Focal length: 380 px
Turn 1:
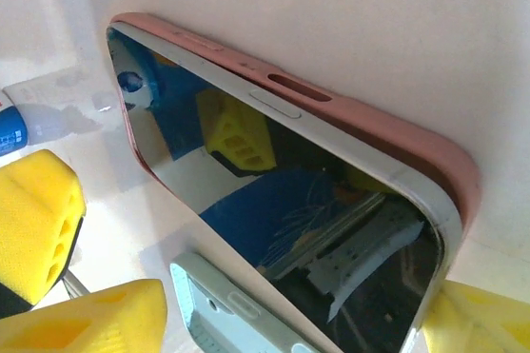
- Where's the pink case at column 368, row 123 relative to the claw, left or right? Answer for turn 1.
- Right.
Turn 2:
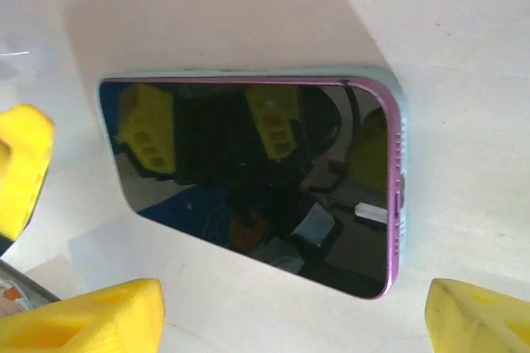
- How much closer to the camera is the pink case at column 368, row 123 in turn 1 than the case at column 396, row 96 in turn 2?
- 2.2 centimetres.
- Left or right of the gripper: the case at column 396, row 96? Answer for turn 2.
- Right.
